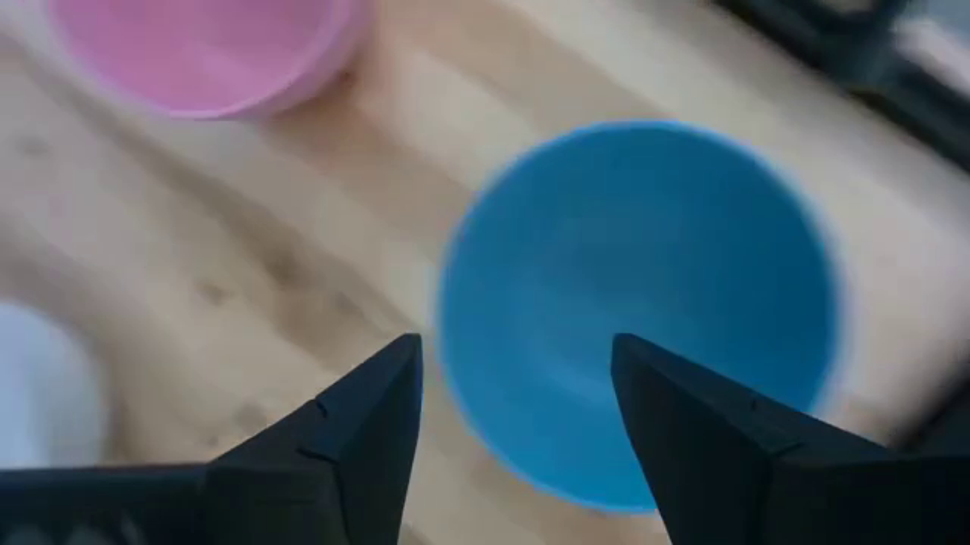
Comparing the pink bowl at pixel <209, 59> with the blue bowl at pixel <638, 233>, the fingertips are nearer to the blue bowl.
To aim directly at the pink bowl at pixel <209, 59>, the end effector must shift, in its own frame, up.
